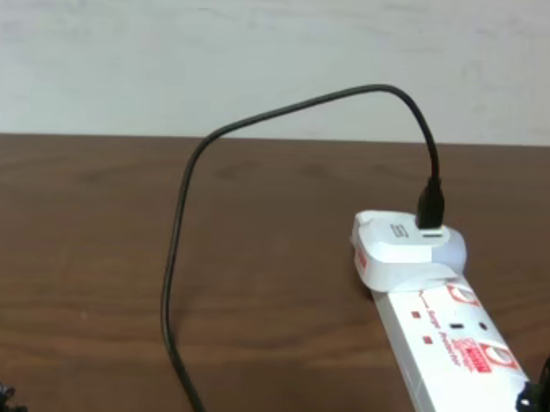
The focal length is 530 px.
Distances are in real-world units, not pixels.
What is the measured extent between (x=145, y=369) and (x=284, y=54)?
1.262 feet

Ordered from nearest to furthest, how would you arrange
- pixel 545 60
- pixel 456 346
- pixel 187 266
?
pixel 456 346 → pixel 187 266 → pixel 545 60

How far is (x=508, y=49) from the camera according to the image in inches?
23.44

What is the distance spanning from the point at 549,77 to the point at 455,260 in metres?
0.381

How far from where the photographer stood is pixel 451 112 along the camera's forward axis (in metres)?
0.627

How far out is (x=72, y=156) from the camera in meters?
0.549

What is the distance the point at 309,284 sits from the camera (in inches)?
15.19

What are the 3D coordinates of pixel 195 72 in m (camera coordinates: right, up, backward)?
(-0.087, 0.146, -0.576)

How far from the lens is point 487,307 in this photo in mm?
382

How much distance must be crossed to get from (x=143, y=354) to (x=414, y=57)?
1.446 feet

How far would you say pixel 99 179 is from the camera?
20.08 inches

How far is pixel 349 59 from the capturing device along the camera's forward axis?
58.5 centimetres

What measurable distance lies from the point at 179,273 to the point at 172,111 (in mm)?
263

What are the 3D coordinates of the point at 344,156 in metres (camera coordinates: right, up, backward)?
(0.076, 0.054, -0.584)

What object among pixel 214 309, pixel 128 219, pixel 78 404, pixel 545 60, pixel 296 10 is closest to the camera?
pixel 78 404

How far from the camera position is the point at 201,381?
0.992 feet

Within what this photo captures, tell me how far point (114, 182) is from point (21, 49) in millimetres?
187

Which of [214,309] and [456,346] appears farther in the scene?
[214,309]

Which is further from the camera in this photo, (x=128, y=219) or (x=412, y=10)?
(x=412, y=10)

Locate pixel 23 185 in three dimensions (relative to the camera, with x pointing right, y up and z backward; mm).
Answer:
(-238, 19, -489)

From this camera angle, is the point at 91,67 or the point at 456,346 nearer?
the point at 456,346

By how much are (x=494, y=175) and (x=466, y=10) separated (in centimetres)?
17.9

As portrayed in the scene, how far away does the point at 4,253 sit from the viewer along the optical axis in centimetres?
39.8
